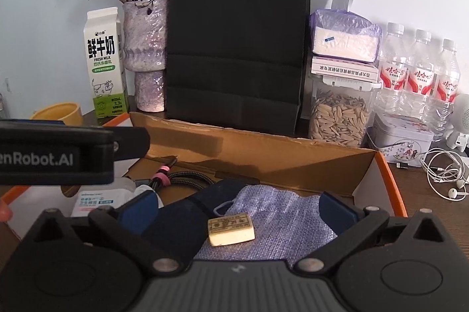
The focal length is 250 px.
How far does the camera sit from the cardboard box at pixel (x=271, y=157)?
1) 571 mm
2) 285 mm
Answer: 2
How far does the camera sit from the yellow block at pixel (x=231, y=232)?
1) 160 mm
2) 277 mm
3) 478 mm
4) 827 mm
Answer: 1
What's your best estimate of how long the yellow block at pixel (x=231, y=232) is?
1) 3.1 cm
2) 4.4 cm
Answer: 1
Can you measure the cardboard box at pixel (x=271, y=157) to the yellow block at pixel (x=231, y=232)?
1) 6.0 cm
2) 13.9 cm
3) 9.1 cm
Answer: 2
